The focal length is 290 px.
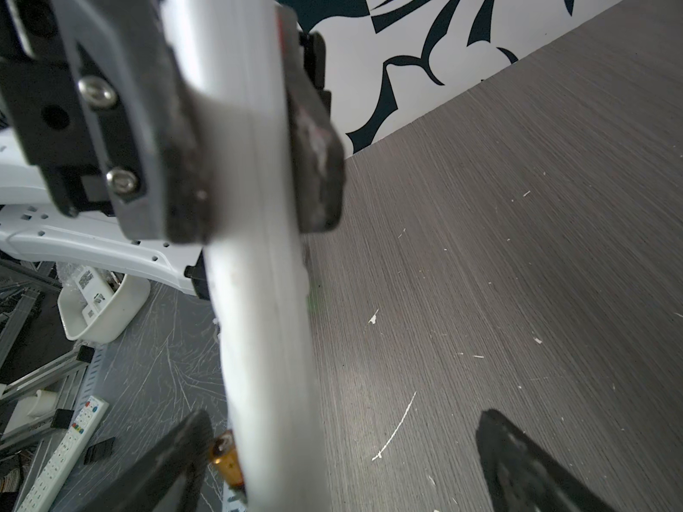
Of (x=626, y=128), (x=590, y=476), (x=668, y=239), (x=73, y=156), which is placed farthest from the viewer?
(x=626, y=128)

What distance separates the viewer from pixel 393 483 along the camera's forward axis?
279 millimetres

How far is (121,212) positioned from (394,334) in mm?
310

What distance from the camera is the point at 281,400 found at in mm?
61

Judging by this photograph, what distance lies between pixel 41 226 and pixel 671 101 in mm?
712

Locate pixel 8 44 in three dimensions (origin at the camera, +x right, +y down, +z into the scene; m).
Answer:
(-0.089, -0.053, 0.079)

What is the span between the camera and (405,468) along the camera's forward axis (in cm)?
28.0

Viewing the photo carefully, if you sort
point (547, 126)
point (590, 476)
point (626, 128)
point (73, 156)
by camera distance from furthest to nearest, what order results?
point (547, 126)
point (626, 128)
point (590, 476)
point (73, 156)

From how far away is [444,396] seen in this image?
0.295 m

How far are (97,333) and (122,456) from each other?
25.0 cm

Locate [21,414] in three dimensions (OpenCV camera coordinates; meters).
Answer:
(-0.669, 0.310, 0.607)

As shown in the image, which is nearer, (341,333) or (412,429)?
(412,429)

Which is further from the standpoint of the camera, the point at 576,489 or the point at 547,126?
the point at 547,126

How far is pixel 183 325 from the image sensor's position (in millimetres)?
531

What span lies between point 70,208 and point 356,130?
1.859 feet

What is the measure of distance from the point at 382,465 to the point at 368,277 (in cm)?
20.8

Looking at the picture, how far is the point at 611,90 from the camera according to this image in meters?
0.378

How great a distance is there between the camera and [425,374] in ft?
1.029

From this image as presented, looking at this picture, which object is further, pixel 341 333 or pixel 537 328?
pixel 341 333

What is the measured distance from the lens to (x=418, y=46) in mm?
509

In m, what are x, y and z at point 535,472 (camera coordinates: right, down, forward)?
(0.045, 0.047, 0.066)

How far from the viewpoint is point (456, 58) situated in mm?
532

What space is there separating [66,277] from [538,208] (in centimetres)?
94.9
